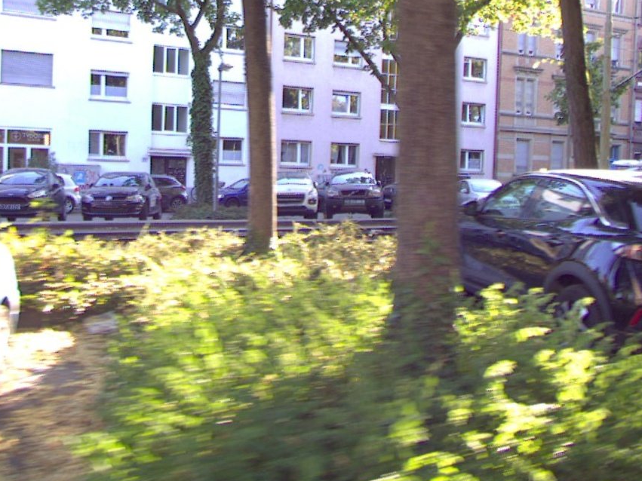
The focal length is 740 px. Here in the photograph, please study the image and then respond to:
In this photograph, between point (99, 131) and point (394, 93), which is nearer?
point (394, 93)

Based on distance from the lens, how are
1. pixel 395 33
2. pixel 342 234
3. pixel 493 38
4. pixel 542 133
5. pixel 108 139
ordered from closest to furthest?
pixel 395 33 → pixel 342 234 → pixel 108 139 → pixel 493 38 → pixel 542 133

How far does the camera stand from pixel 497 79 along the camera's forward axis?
48367 millimetres

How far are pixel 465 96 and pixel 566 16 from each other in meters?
34.6

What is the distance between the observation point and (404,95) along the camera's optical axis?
343cm

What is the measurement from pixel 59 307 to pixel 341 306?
2.83 metres

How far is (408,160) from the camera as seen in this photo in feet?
11.3

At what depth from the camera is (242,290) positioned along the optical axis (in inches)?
188

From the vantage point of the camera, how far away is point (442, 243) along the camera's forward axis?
140 inches

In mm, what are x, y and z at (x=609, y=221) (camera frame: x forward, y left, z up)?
(5806, -2065, 151)

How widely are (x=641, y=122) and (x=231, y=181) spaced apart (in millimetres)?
36902

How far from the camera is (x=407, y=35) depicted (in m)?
3.39

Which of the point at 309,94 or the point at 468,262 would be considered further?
the point at 309,94

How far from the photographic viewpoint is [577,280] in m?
6.13

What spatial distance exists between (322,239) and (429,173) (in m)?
6.32

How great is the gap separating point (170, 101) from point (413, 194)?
1337 inches

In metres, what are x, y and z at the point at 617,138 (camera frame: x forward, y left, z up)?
(55.61, -20.52, 7.01)

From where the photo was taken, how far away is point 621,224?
577 centimetres

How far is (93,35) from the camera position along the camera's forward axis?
3296cm

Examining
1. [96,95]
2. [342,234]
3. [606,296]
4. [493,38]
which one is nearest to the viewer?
[606,296]

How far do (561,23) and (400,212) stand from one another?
10948 mm

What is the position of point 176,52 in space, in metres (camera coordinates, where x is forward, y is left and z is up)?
(37.05, 7.40, 9.29)

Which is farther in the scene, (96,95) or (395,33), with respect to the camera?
(96,95)
